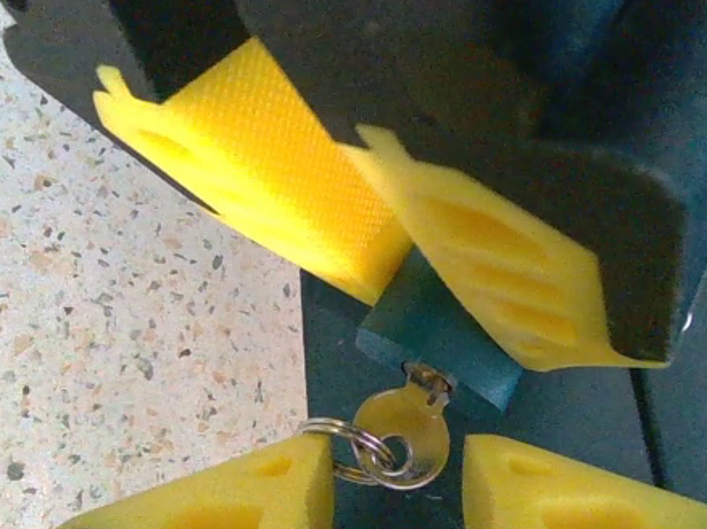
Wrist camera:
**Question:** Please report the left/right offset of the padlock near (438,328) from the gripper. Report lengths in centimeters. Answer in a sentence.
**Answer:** The left-right offset of the padlock near (438,328) with respect to the end effector is 0.6 centimeters right.

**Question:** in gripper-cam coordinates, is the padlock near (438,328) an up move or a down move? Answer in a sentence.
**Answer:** In image space, the end effector points at the padlock near (438,328) after moving up.

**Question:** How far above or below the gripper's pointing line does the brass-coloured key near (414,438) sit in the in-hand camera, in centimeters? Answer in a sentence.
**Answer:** According to the wrist camera, the brass-coloured key near (414,438) sits relative to the claw's center line at 0.5 centimeters up.

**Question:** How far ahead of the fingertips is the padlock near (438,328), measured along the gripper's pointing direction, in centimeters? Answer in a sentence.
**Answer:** Depth-wise, along the approach, the padlock near (438,328) lies in front of the fingers by 0.9 centimeters.

